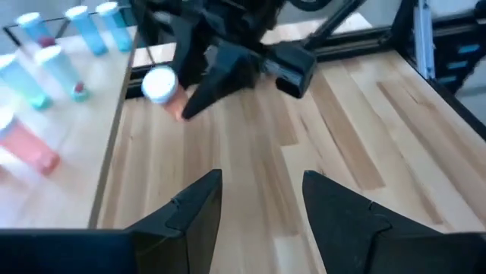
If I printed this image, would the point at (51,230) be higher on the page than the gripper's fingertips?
No.
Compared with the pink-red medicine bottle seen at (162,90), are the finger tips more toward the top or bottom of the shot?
Bottom.
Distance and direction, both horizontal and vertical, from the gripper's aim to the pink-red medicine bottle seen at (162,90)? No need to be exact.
Left 8 cm and up 2 cm.
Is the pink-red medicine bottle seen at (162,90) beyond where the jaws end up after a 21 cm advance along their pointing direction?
No.
